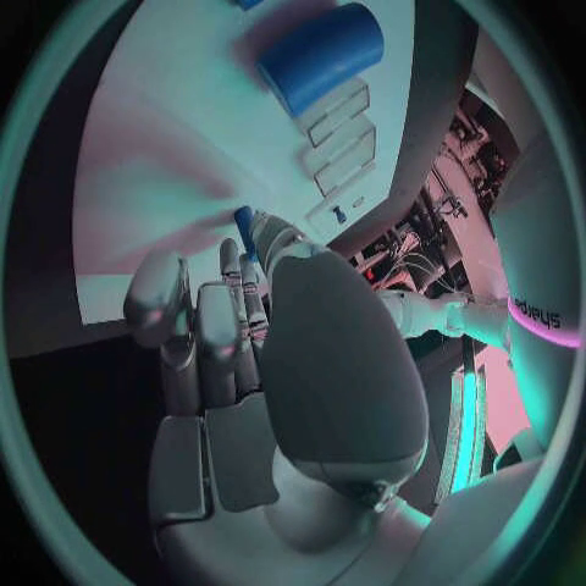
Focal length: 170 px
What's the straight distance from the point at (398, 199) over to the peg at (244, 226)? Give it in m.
0.424 metres
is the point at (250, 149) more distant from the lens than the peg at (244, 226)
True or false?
false
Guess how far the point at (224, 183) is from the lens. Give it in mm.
117 millimetres
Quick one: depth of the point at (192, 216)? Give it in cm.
12.5 centimetres
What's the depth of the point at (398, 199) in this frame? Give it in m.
0.357 metres
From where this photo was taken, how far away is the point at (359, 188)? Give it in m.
0.215 metres
